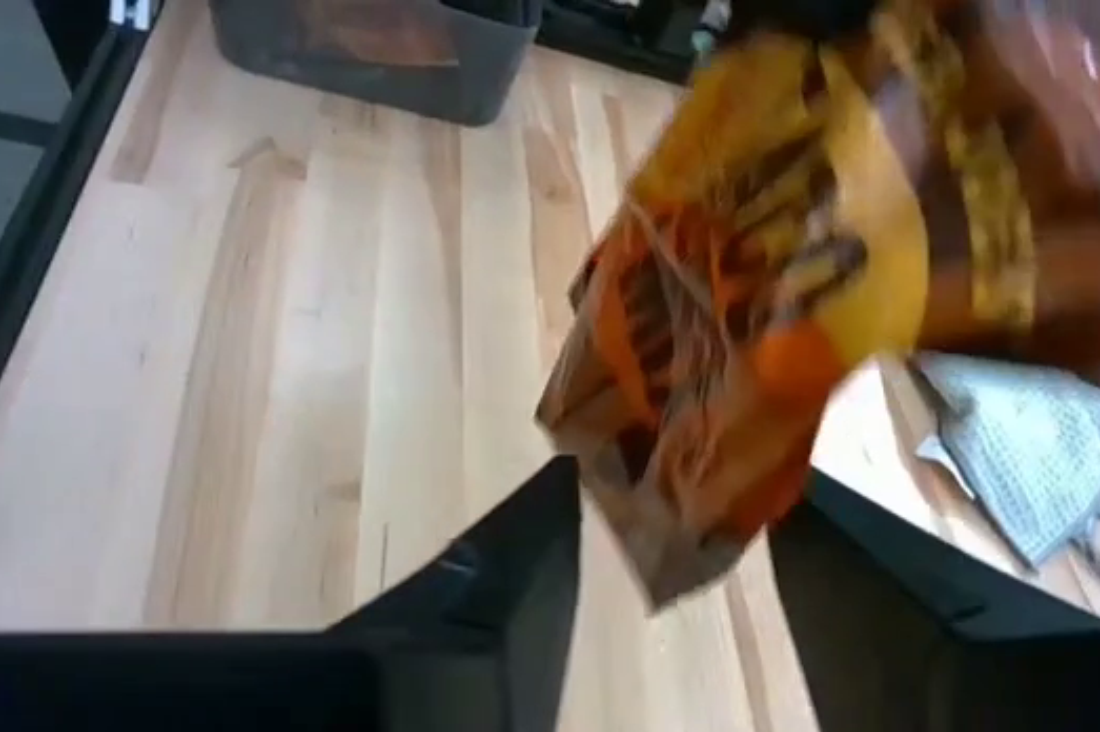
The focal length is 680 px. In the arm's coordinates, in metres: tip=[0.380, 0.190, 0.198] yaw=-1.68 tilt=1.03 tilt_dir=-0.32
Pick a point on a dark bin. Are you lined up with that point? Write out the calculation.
Dark bin: at (423, 55)
Spot straight below the gripper: (691, 490)
Gap right in the image ≈ -0.090 m
Gap up in the image ≈ 0.369 m
Image right, in the arm's axes = (cos(yaw), sin(yaw)) = (cos(-1.68), sin(-1.68)) = (-0.109, -0.994)
Image up, in the arm's axes = (-sin(yaw), cos(yaw)) = (0.994, -0.109)
Move = gap right × image right + gap up × image up = -0.090 × (-0.109, -0.994) + 0.369 × (0.994, -0.109) = (0.377, 0.049) m
New position = tip + move = (0.380, 0.190) + (0.377, 0.049) = (0.757, 0.239) m
Distance to move = √(0.377² + 0.049²) = 0.380 m
Lined up (within 0.02 m)? 0.380 ≥ 0.02, so no
